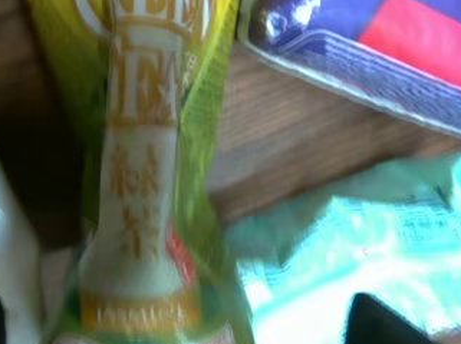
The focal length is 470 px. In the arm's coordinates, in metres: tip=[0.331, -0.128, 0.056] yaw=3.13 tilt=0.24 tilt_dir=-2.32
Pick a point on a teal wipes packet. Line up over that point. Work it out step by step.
Teal wipes packet: pixel (384, 234)
Going straight down, the gripper lands at: (161, 319)
Gap right in the picture ≈ 0.080 m
Gap up in the picture ≈ -0.007 m (as if seen from straight overhead; perspective puts the point's pixel above the landing spot)
Picture right, in the arm's axes = (cos(yaw), sin(yaw)) = (cos(3.13), sin(3.13)) = (-1.000, 0.012)
Picture up, in the arm's axes = (-sin(yaw), cos(yaw)) = (-0.012, -1.000)
Move = gap right * picture right + gap up * picture up = 0.080 * (-1.000, 0.012) + (-0.007) * (-0.012, -1.000) = (-0.080, 0.008) m
Target = tip + move = (0.331, -0.128) + (-0.080, 0.008) = (0.251, -0.120) m
Distance to move = sqrt((-0.080)^2 + 0.008^2) = 0.080 m
Lined up to begin with (within 0.02 m)? 0.080 >= 0.02, so no
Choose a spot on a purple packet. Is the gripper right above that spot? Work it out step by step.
Purple packet: pixel (434, 2)
Going straight down, the gripper lands at: (161, 319)
Gap right in the picture ≈ 0.055 m
Gap up in the picture ≈ 0.063 m
Picture right, in the arm's axes = (cos(yaw), sin(yaw)) = (cos(3.13), sin(3.13)) = (-1.000, 0.012)
Picture up, in the arm's axes = (-sin(yaw), cos(yaw)) = (-0.012, -1.000)
Move = gap right * picture right + gap up * picture up = 0.055 * (-1.000, 0.012) + 0.063 * (-0.012, -1.000) = (-0.056, -0.062) m
Target = tip + move = (0.331, -0.128) + (-0.056, -0.062) = (0.275, -0.190) m
Distance to move = sqrt((-0.056)^2 + (-0.062)^2) = 0.084 m
Lined up (within 0.02 m)? 0.084 >= 0.02, so no
